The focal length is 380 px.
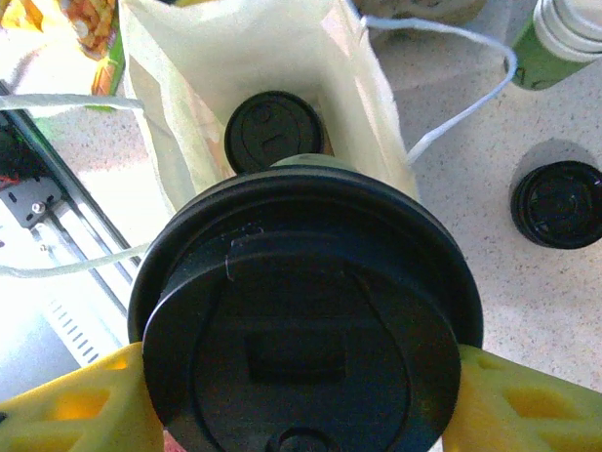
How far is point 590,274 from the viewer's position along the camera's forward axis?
0.414 m

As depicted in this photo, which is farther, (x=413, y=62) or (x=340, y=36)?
(x=413, y=62)

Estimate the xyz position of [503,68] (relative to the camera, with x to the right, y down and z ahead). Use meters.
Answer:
(0.234, -0.181, 0.438)

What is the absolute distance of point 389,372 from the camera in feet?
0.255

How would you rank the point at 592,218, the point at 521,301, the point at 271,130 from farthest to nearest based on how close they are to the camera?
the point at 521,301 → the point at 592,218 → the point at 271,130

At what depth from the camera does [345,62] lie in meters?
0.242

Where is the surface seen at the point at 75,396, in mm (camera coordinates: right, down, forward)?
(-42, 32, 71)

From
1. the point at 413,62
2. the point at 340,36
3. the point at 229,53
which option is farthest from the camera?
the point at 413,62

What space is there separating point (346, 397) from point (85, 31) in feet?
1.749

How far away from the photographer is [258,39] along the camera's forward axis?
0.823 feet

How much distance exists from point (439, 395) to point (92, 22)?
0.547 meters

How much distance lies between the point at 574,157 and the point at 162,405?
493 millimetres

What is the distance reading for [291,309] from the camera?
7.3 cm

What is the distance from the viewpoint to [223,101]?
1.064ft

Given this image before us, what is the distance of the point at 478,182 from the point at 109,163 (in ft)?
1.453

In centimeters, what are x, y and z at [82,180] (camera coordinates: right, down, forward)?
(-27.5, -5.8, 47.5)

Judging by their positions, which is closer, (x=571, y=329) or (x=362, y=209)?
(x=362, y=209)

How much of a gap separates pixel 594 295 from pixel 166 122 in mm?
461

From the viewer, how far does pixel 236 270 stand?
0.069 meters

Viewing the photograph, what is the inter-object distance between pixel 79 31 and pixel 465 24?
0.458 metres

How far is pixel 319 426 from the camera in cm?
8.3

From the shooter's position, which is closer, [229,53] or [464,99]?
[229,53]

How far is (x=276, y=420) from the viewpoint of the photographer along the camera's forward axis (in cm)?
8.3
